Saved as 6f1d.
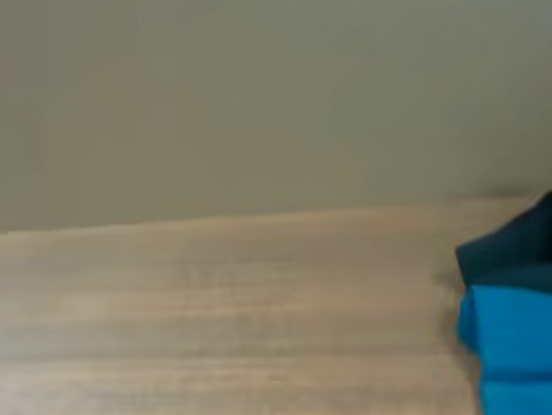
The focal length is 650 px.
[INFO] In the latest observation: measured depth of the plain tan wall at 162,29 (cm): 58
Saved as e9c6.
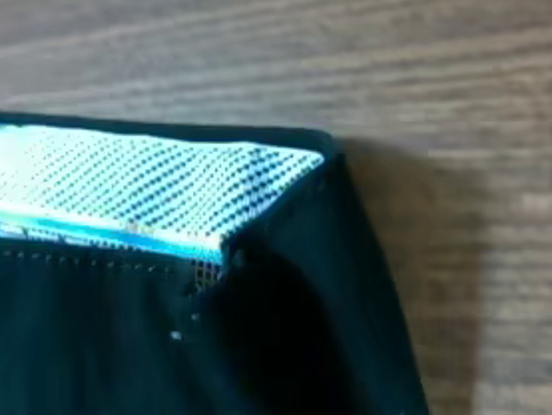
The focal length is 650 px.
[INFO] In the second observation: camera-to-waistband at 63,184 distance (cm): 13
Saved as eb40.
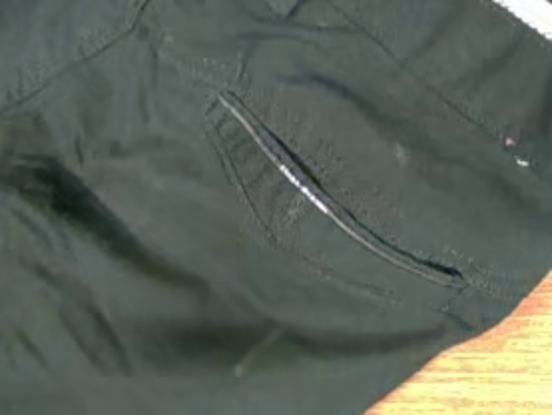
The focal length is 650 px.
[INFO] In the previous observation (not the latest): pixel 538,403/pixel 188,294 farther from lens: pixel 188,294
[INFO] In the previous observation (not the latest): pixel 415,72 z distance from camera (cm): 11
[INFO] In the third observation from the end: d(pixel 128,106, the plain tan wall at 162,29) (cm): 8
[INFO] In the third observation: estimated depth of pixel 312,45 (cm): 26
